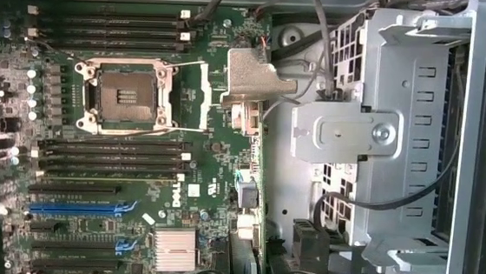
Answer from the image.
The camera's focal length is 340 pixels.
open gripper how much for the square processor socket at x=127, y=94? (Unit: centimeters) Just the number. 5.6
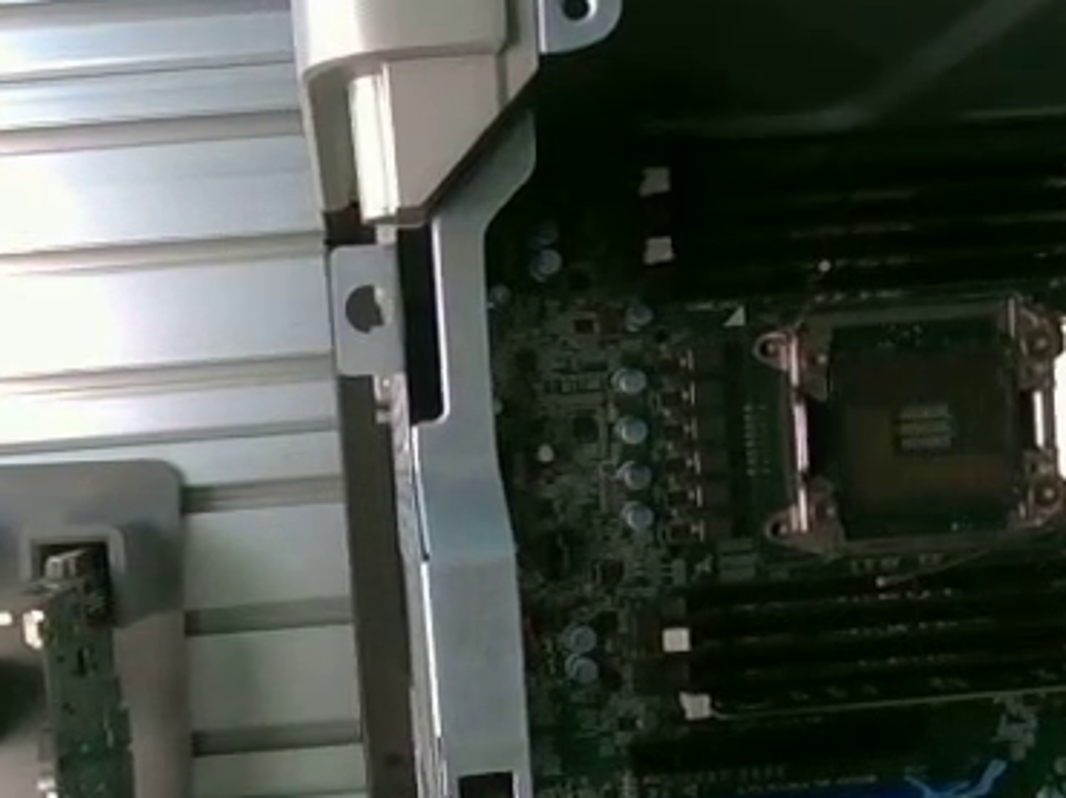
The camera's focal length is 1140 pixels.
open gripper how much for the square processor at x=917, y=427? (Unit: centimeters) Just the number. 8.4
